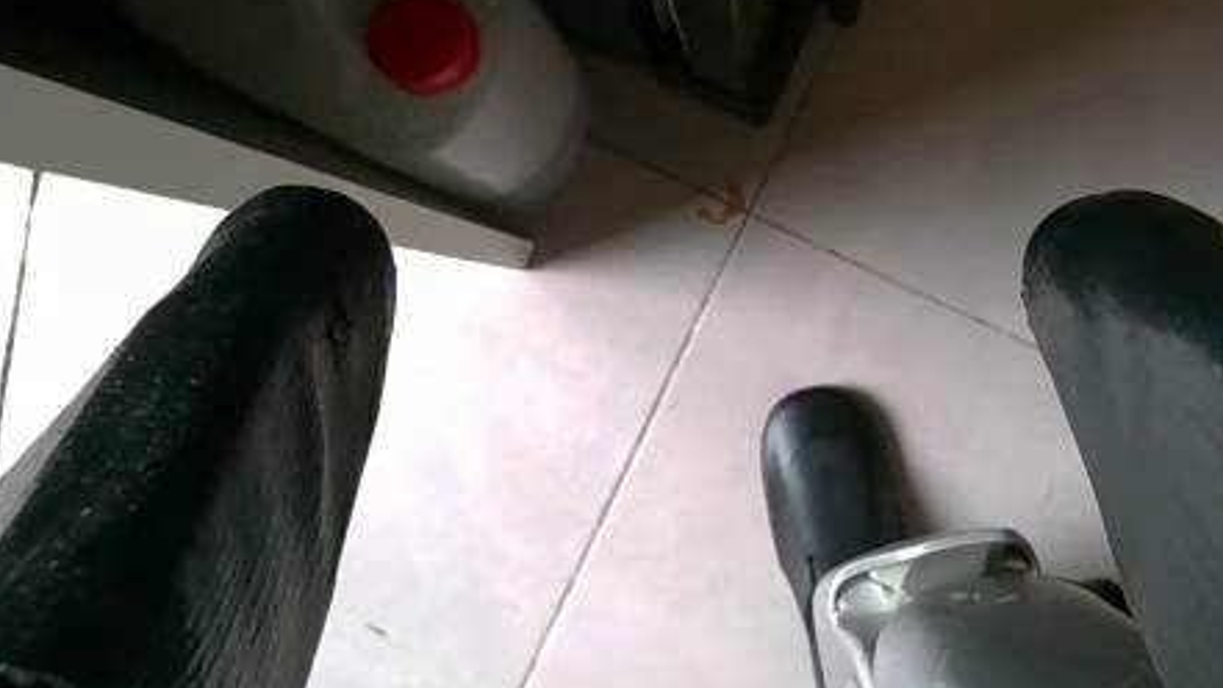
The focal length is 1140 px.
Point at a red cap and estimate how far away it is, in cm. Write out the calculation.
Pixel: (422, 40)
Edge pixels: (367, 41), (478, 41)
Apparent size = 478 - 367 = 111 px
Physical size ≈ 4.2 cm
Distance from the camera = focal length × physical size / apparent size = 1140 × 4.2 / 111 = 43.1 cm
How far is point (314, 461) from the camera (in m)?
0.079
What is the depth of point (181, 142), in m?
0.259
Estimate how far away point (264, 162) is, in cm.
31.6
